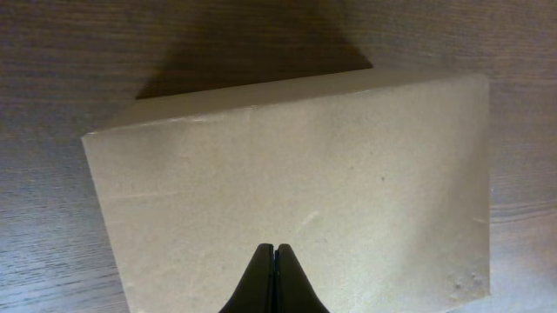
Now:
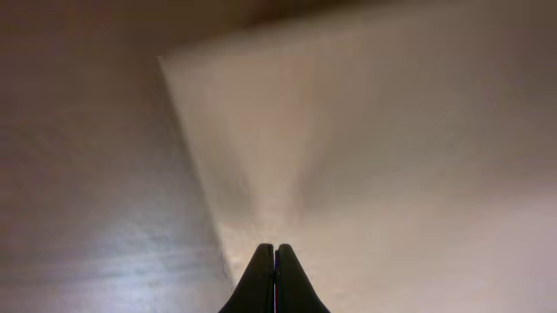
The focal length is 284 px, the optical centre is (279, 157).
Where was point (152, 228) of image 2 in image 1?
[44, 256]
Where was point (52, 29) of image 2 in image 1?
out of view
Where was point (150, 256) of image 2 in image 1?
[41, 285]
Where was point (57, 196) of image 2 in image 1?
out of view
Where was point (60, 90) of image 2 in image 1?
out of view
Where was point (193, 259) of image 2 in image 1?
[93, 282]
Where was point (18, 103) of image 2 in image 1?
out of view
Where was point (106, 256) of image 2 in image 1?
out of view
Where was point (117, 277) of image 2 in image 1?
out of view
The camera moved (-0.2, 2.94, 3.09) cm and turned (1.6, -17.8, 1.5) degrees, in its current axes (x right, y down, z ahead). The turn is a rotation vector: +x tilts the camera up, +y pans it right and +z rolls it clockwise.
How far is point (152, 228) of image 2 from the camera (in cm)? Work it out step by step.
In image 1: (44, 256)
Lens distortion: small
With the camera's turn undone = (44, 256) rotated by (-1.6, 17.8, -1.5) degrees = (166, 251)
Disparity in y = 251 - 228 = 23 px
Pixels from centre = 251 - 157 = 94 px
Depth = (focal length * move down - pixels from centre * move ahead) / disparity = (284 * 2.94 - 94 * 3.09) / 23 = (834.96 - 290.46) / 23 = 544.5 / 23 = 23.7 cm
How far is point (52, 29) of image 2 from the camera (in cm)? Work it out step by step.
In image 1: out of view, so can't triangulate
Depth ≈ 18.6 cm
